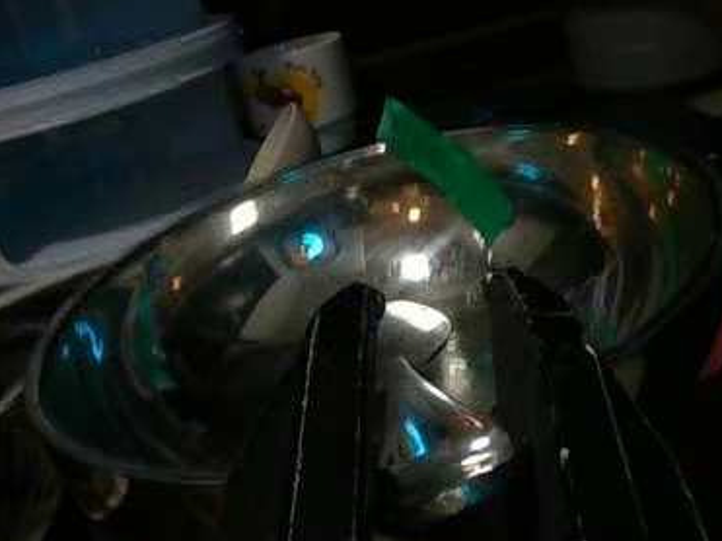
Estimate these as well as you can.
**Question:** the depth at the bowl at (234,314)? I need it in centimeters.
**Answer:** roughly 23.2 cm

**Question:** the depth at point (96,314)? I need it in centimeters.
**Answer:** roughly 21.0 cm

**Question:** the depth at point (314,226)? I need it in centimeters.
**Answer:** roughly 24.7 cm

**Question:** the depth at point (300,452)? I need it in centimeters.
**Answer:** roughly 7.6 cm

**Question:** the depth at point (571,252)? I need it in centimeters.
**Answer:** roughly 20.9 cm

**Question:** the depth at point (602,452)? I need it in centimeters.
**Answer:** roughly 7.4 cm

